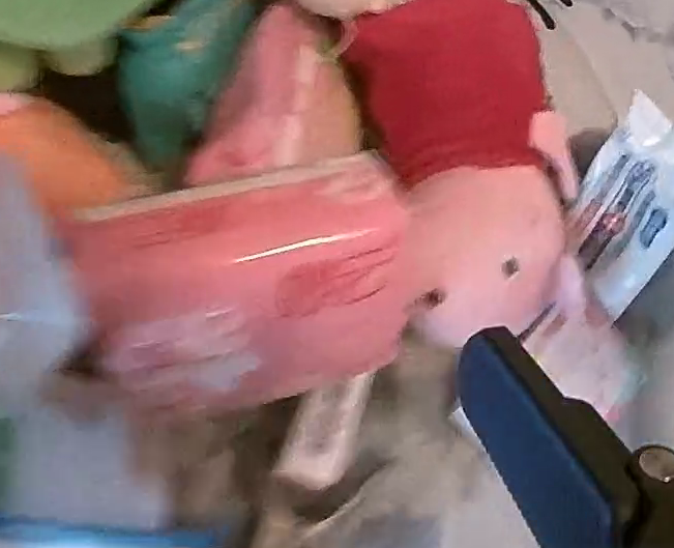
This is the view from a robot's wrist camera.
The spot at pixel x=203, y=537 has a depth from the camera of 0.250 m.
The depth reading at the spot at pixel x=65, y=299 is 0.184 m.
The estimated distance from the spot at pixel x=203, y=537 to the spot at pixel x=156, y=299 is 0.116 m.
